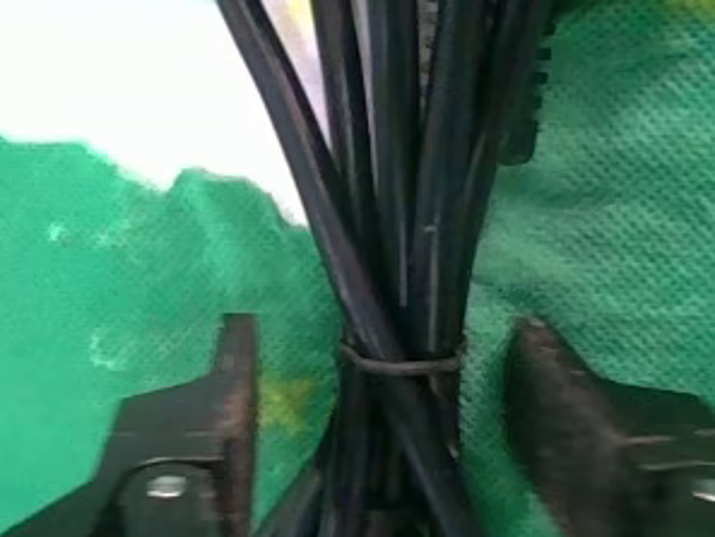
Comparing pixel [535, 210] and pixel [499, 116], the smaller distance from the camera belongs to pixel [499, 116].
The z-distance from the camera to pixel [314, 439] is 17.6 centimeters.
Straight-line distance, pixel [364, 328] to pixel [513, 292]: 3.1 centimeters.
